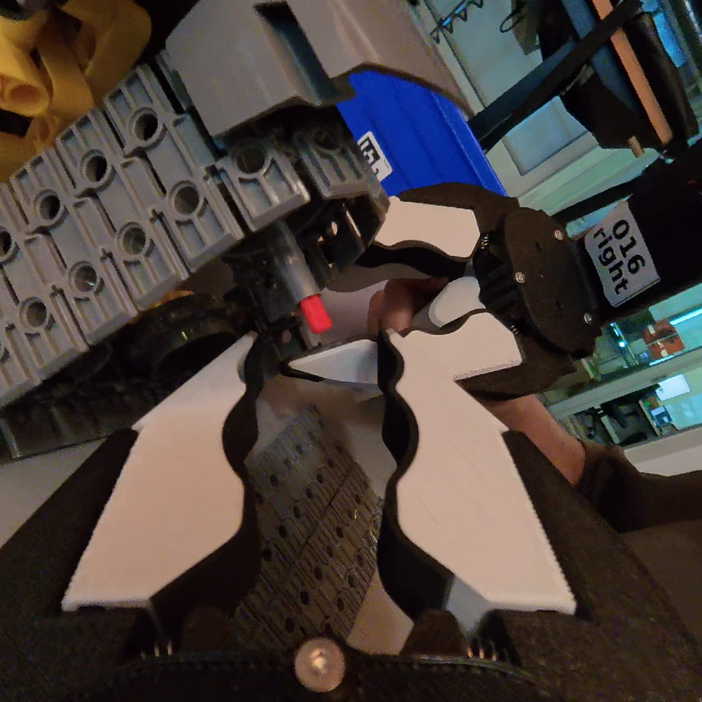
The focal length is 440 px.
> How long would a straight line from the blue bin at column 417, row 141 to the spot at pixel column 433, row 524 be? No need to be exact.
37 cm
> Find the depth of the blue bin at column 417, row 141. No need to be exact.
39 cm
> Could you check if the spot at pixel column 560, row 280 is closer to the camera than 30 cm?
yes
